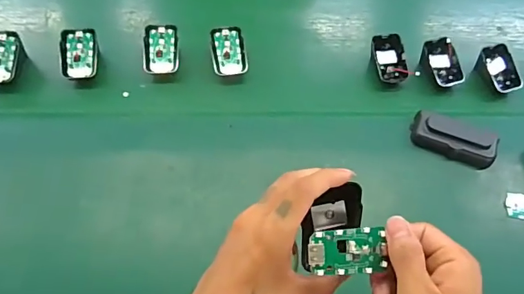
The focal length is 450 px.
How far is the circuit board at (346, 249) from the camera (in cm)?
31.2
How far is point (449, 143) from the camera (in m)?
0.553
